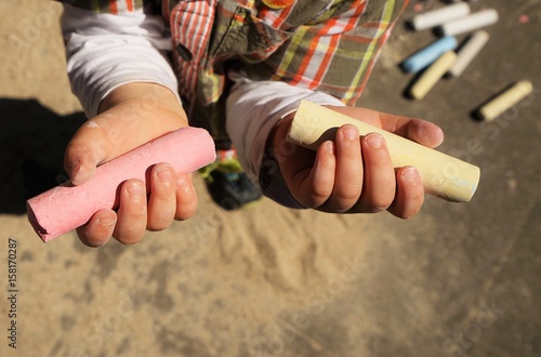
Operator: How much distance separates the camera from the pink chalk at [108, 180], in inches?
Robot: Approximately 17.5 in.
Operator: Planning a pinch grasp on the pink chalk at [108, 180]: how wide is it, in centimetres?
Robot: My estimate is 2.3 cm.
